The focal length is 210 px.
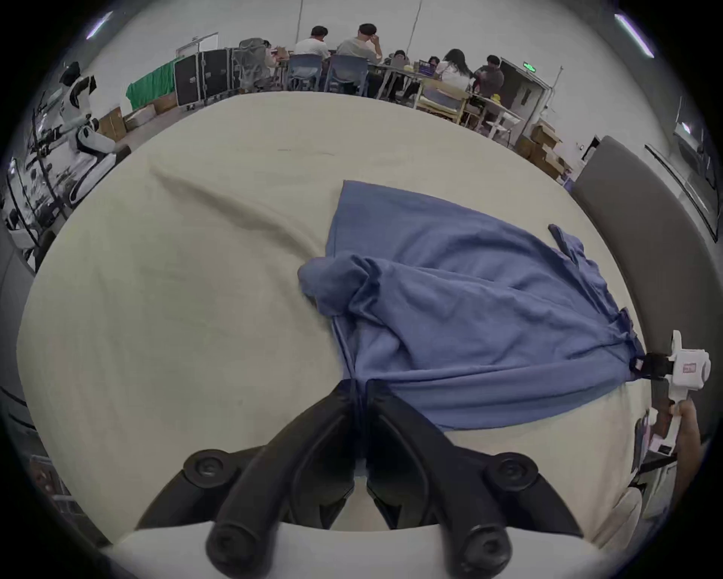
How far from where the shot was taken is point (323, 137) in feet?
1.182

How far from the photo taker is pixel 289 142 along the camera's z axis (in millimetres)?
332

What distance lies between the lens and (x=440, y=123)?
2.194 ft

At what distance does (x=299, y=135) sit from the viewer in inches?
14.09

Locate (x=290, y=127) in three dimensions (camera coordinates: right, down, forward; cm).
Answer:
(-16.3, -37.5, 38.3)

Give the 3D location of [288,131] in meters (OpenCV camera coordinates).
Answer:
(-0.160, -0.346, 0.366)

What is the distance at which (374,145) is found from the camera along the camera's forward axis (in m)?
0.370

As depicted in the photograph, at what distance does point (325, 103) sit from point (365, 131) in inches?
13.91

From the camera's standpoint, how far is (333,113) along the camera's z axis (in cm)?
48.7

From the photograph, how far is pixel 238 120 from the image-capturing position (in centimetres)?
40.8

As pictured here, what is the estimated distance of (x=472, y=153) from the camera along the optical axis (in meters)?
0.498

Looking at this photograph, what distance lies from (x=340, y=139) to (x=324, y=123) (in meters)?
0.123

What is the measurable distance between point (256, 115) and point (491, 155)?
0.771 m

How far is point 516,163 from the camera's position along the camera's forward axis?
634 millimetres

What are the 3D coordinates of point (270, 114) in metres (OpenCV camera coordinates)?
(-0.265, -0.510, 0.444)
